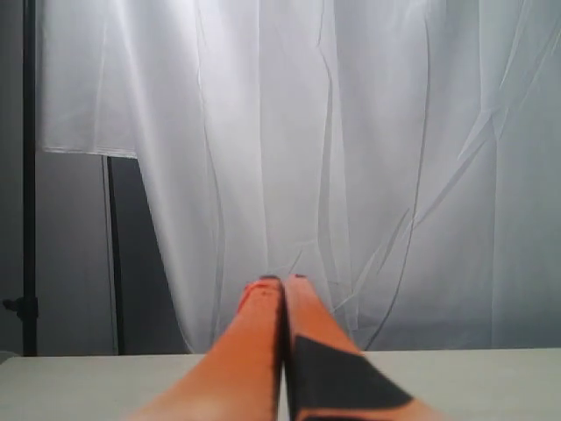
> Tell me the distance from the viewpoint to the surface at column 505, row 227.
approximately 788 millimeters
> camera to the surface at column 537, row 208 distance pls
approximately 784 millimeters
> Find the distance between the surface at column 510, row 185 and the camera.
approximately 779 millimeters
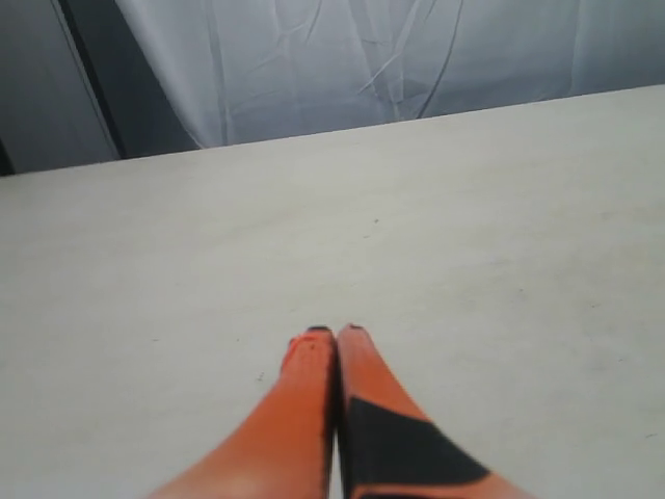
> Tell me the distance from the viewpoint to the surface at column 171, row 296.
approximately 428 millimeters
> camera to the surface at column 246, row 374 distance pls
approximately 347 millimeters
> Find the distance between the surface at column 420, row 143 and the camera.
approximately 617 millimeters
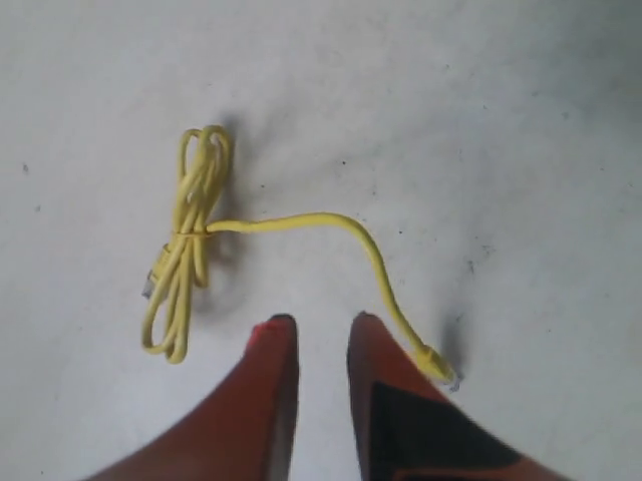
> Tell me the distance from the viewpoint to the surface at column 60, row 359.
approximately 293 millimeters
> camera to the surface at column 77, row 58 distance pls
approximately 301 millimeters
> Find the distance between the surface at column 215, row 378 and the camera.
approximately 275 millimeters
